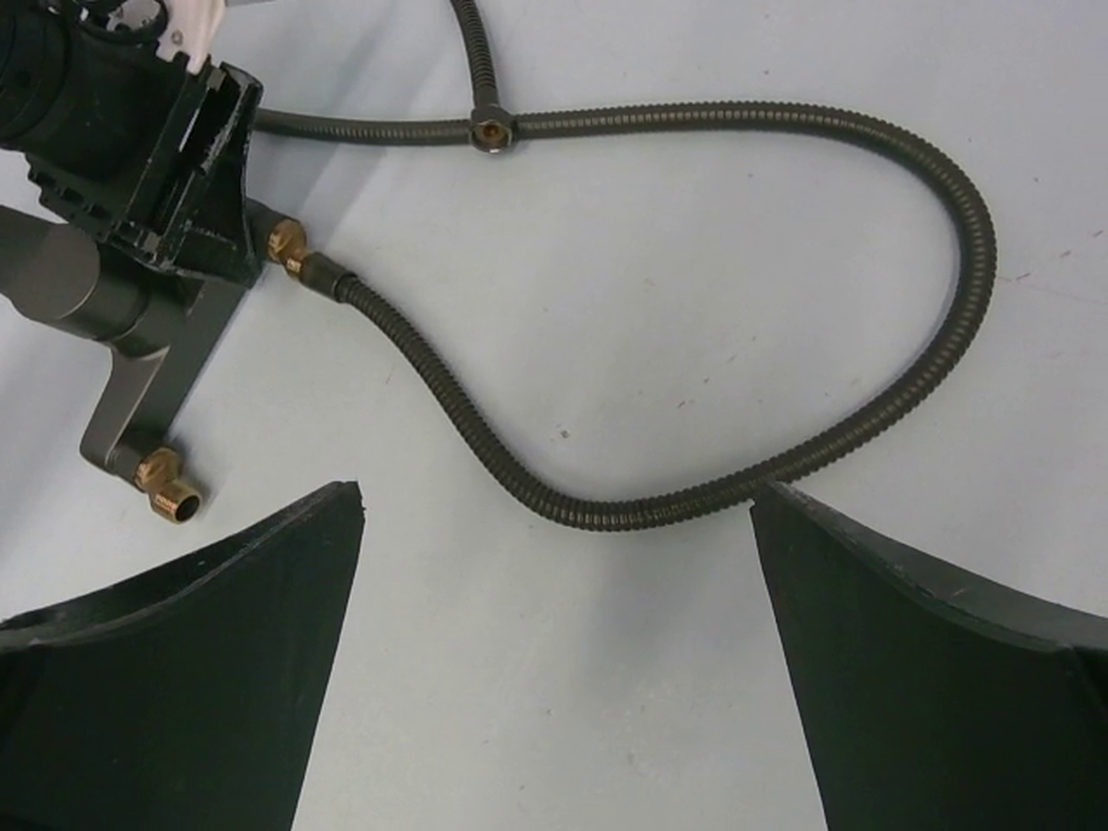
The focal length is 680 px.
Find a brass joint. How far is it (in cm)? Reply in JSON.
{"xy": [175, 501], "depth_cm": 35.6}
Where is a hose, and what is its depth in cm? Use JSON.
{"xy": [824, 122], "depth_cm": 32.8}
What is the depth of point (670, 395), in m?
0.321
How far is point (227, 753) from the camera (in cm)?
9.1
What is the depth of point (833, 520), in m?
0.117
